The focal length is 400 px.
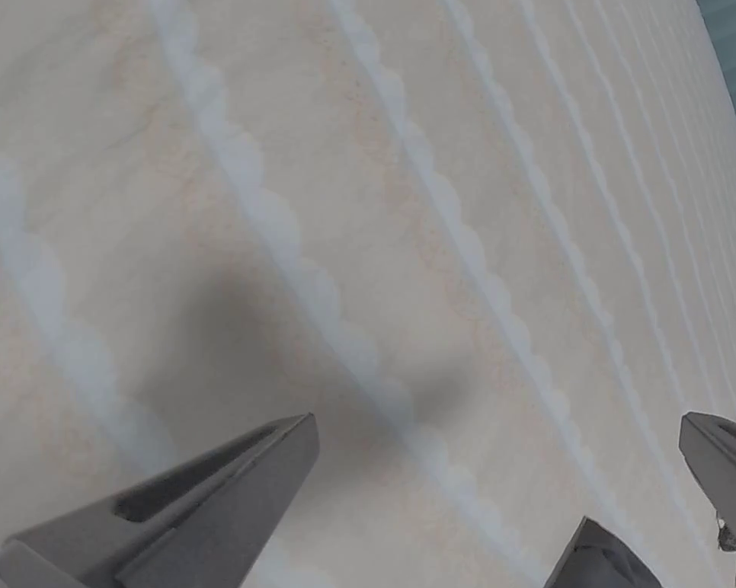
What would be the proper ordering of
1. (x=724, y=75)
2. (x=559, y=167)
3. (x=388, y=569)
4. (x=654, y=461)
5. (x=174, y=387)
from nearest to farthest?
(x=174, y=387) < (x=388, y=569) < (x=559, y=167) < (x=654, y=461) < (x=724, y=75)

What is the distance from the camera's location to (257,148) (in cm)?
14.4

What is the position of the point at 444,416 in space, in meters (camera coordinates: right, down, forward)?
(0.033, 0.057, 0.180)

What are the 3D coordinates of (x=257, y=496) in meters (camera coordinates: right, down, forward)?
(-0.025, 0.042, 0.083)

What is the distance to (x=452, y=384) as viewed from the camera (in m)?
0.183

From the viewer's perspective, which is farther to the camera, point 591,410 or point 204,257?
point 591,410

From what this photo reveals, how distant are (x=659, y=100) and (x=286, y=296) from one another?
475 millimetres

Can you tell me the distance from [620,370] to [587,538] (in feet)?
0.409

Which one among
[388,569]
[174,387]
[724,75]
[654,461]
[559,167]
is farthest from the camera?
[724,75]

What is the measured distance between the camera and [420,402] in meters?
0.174

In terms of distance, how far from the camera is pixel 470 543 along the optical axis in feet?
0.602

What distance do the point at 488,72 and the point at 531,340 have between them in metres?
0.160

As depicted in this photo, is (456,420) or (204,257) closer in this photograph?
(204,257)

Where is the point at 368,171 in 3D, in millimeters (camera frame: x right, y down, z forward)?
(-1, -51, 165)

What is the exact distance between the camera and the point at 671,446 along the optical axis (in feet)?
1.005

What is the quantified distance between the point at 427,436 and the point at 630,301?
0.210 m

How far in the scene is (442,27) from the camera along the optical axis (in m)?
0.185

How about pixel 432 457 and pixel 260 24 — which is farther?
pixel 432 457

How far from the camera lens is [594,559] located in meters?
0.204

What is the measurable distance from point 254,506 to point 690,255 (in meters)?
0.484

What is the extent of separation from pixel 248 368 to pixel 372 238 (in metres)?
0.070

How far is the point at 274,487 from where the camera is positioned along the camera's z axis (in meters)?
0.089

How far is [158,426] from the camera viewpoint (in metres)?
0.127
